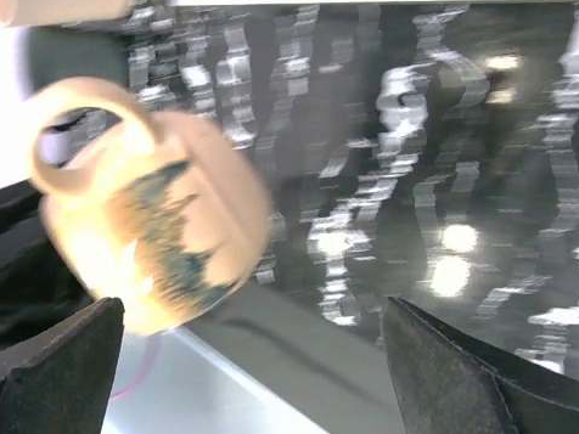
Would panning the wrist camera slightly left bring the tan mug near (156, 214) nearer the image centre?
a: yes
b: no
a
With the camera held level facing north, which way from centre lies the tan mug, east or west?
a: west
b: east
a
